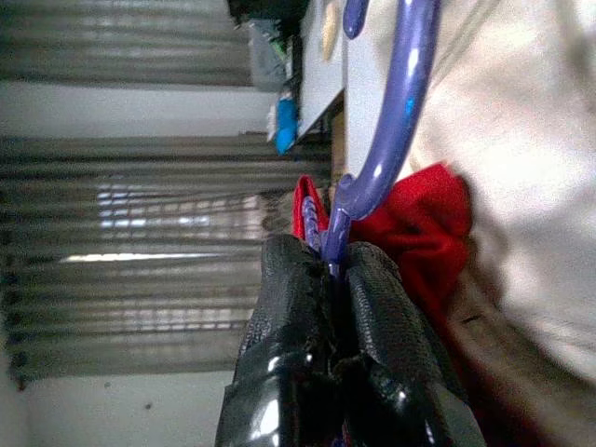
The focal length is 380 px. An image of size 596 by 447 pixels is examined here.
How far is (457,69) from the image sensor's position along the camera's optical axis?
178 mm

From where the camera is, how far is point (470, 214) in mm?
188

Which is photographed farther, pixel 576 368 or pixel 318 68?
pixel 318 68

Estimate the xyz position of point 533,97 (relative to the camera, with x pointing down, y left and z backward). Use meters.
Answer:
(-0.045, -0.085, -0.135)

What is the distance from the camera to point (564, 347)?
14.4 cm

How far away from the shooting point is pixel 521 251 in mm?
159

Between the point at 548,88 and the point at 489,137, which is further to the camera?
the point at 489,137

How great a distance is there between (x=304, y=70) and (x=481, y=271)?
1.07 m

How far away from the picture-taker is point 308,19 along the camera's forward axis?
1.02 m

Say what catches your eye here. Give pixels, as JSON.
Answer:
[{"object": "purple plastic hanger", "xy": [386, 141]}]

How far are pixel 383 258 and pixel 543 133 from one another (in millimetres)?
96

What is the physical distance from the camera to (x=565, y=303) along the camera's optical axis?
14.3 centimetres

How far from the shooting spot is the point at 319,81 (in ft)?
2.85

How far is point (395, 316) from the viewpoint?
6.5cm

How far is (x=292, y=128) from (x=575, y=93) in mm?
1282

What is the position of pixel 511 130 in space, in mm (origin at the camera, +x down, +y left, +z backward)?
(-37, -85, -148)

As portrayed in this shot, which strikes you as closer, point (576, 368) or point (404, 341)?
point (404, 341)

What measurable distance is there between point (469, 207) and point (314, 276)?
0.462ft
